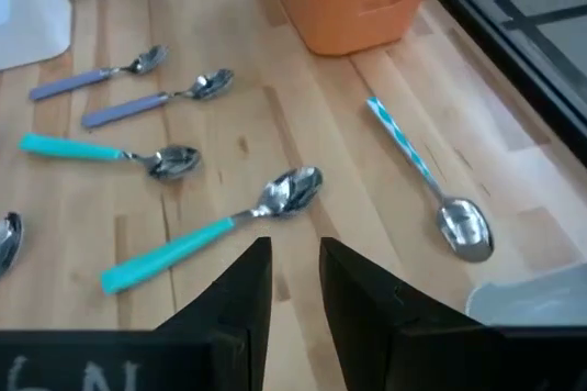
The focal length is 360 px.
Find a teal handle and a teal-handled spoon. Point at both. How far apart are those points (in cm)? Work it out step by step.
Teal handle: at (143, 267), depth ≈ 27.6 cm
Teal-handled spoon: at (289, 192), depth ≈ 29.6 cm
Gap in the image plane ≈ 12.8 cm
Depth gap = 29.6 - 27.6 = 2.0 cm
Straight-line distance = √(gap in the image plane² + depth gap²) = √(12.8² + 2.0²) = 13.0 cm
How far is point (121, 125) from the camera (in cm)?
37.0
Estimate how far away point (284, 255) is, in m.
0.285
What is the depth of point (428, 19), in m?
0.414
